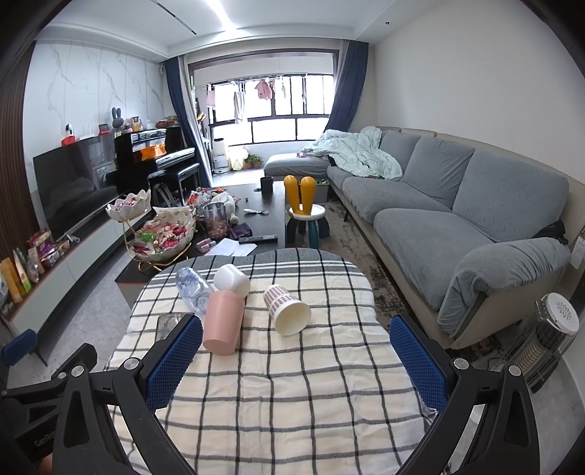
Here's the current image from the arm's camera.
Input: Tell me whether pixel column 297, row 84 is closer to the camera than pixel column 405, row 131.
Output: No
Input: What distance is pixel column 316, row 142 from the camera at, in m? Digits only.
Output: 2.90
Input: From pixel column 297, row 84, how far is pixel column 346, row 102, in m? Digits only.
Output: 1.62
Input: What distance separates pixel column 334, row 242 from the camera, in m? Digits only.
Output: 1.67
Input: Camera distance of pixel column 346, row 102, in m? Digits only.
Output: 2.74
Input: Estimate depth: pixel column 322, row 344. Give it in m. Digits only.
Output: 0.38
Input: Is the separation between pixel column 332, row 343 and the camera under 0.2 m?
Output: No
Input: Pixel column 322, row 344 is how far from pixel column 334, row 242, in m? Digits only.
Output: 1.33
